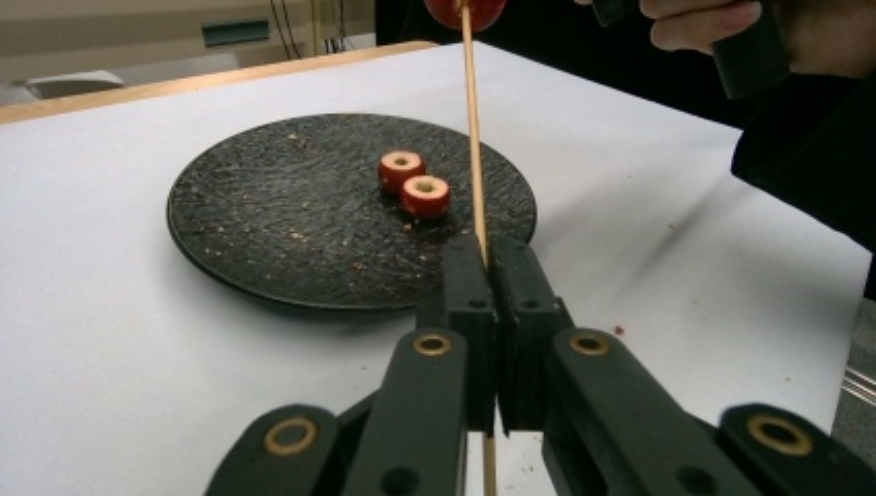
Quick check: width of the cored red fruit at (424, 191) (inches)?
1.1 inches

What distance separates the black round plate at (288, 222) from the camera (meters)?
0.253 meters

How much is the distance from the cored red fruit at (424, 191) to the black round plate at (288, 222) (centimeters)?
8.2 centimeters

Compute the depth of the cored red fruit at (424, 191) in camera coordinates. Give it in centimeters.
27.4 centimeters

